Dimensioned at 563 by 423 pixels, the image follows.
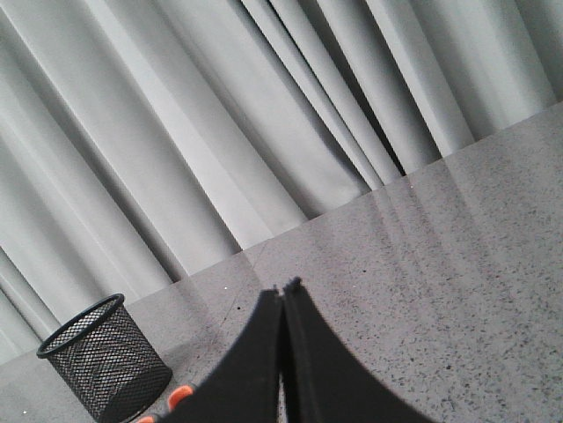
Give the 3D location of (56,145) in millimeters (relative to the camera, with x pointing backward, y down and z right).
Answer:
(-740, -96, -388)

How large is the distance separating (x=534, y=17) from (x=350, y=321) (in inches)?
19.92

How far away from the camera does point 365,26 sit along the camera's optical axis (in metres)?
0.636

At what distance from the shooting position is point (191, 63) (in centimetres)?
68.9

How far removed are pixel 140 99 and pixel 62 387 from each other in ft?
1.466

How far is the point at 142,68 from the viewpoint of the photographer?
2.192 feet

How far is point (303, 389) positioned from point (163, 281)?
2.533 ft

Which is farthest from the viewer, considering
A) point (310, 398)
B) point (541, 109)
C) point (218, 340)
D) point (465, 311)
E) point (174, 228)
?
point (174, 228)

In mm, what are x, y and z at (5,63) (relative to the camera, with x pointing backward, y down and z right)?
(-716, -228, -461)

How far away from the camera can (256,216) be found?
0.711 m

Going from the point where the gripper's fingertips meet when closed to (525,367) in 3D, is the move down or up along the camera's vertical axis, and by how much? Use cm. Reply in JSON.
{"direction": "down", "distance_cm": 5.3}

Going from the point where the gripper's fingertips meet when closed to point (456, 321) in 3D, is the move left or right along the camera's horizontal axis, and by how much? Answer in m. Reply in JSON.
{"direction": "right", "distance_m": 0.113}

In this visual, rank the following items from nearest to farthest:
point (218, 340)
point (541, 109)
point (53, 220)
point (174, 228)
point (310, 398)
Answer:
point (310, 398) < point (218, 340) < point (541, 109) < point (174, 228) < point (53, 220)

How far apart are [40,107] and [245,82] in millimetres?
358

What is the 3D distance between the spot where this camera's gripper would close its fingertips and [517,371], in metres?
0.170

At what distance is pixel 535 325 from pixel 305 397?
231 mm

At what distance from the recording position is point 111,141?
714 millimetres

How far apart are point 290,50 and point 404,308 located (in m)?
0.449

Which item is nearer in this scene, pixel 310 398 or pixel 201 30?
pixel 310 398

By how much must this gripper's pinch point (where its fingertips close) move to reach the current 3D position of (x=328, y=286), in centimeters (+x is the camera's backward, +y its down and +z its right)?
(-32.1, 5.4, 4.4)

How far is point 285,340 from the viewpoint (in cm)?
8.9

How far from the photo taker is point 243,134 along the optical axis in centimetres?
70.9

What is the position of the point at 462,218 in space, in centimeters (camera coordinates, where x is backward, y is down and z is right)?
(-41.9, 1.6, 17.1)

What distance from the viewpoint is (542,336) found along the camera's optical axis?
0.237 metres

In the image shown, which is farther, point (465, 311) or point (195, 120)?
point (195, 120)

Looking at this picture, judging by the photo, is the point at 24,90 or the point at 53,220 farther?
the point at 53,220

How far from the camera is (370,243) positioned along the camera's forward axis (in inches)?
19.02
